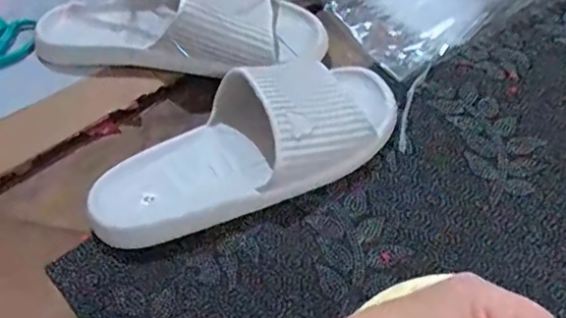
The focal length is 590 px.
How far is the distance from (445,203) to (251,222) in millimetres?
154

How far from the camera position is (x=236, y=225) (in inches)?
17.71

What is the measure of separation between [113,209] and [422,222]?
0.777 ft

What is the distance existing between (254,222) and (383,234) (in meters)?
0.10

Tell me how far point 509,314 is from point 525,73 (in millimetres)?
368

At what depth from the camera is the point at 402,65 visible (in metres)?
0.58

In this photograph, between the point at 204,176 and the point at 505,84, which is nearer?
the point at 204,176

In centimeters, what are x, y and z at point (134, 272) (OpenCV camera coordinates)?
(-10.9, 8.3, 42.4)

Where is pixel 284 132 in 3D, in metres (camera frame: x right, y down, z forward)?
(0.001, -0.020, 0.442)

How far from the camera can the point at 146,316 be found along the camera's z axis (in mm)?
406

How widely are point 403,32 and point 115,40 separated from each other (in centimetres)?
29.1

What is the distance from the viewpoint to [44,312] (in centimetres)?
41.1

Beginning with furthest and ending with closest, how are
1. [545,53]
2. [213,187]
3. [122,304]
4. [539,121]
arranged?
[545,53] > [539,121] > [213,187] > [122,304]

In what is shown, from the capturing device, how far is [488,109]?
0.54m

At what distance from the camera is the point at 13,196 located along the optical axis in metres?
0.49

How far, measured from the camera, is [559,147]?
512mm

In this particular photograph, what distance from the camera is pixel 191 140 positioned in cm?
48.9

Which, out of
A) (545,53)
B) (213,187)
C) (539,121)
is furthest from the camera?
(545,53)

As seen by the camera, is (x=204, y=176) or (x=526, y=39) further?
(x=526, y=39)

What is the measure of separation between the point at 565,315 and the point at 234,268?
0.746 feet

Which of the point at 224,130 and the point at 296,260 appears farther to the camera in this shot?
the point at 224,130

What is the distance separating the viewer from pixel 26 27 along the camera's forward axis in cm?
61.5

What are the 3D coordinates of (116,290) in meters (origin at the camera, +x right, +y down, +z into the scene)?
(-0.120, 0.095, 0.416)
